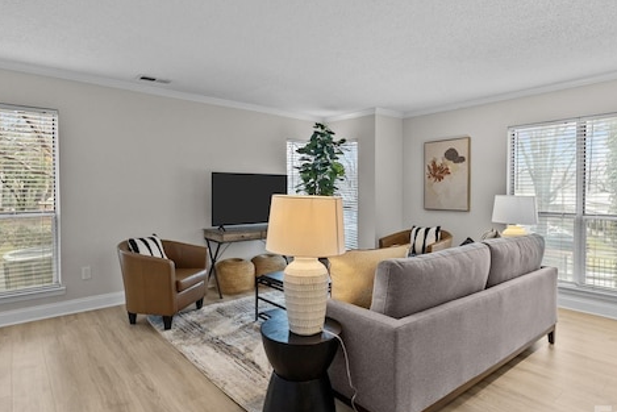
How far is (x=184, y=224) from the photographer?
470cm

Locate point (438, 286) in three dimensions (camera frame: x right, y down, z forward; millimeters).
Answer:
(722, 444, 2119)

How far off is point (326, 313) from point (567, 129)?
3.60m

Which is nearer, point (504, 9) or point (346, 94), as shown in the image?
point (504, 9)

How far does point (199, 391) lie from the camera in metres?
2.45

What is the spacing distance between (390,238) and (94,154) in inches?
146

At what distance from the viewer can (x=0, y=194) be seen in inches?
139

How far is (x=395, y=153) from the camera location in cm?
575

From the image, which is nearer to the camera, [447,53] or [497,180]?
[447,53]

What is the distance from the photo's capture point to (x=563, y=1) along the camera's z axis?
237 cm

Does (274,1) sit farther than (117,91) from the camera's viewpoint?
No

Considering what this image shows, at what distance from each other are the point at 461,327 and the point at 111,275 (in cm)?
365

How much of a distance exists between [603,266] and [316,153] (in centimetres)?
354

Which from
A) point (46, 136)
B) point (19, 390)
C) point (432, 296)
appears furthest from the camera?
point (46, 136)

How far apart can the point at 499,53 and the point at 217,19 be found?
2.35 metres

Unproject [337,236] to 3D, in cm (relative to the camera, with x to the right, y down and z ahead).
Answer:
(14, 15, 189)

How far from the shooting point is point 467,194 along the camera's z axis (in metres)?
5.01

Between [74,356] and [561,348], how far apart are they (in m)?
3.85

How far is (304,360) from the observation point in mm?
1782

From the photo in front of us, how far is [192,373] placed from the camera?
2688 mm

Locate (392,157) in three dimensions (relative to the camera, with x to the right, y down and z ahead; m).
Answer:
(1.26, -0.73, 5.71)

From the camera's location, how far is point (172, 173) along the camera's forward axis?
4.58 m

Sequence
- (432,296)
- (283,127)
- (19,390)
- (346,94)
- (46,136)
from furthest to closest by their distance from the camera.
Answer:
1. (283,127)
2. (346,94)
3. (46,136)
4. (19,390)
5. (432,296)
